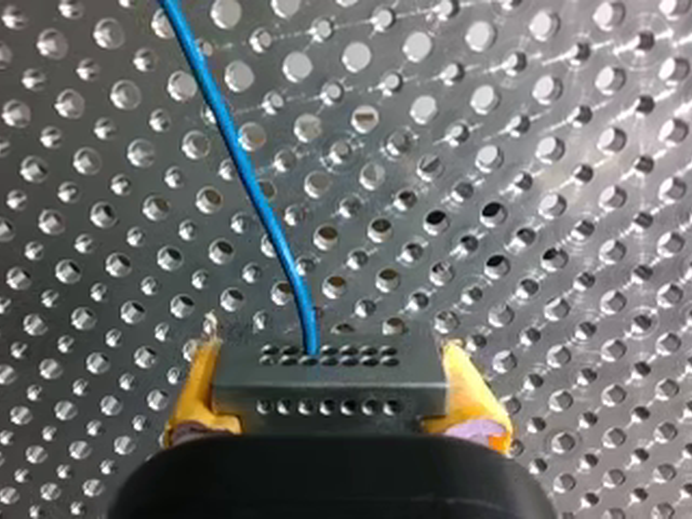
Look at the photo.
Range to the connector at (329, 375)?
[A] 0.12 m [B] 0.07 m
A

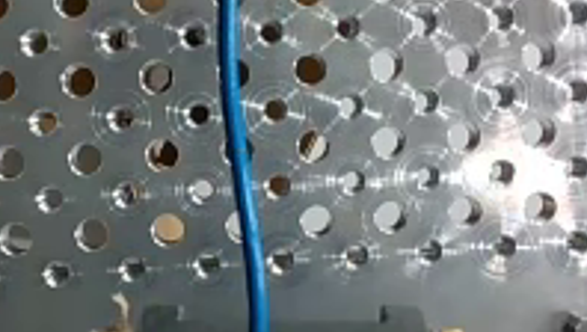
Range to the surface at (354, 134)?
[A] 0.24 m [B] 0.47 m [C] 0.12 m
A

